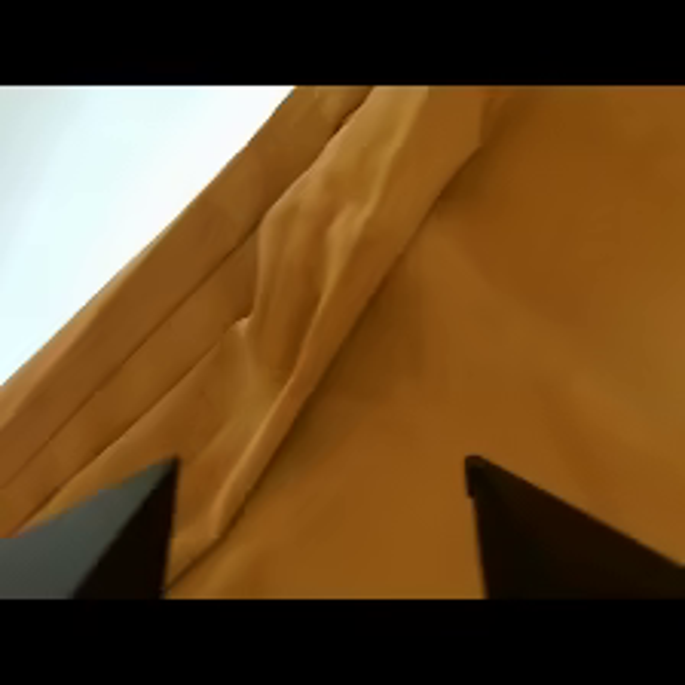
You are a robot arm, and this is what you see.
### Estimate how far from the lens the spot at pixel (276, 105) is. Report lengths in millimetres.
About 302 millimetres.

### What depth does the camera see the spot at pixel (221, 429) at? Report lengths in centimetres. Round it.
About 29 centimetres.

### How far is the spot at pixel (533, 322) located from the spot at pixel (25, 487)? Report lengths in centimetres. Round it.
About 22 centimetres.

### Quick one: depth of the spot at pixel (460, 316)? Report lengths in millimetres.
About 266 millimetres.

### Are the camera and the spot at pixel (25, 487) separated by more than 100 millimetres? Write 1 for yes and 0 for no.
1

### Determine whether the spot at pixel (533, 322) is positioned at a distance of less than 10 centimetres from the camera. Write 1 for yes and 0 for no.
0

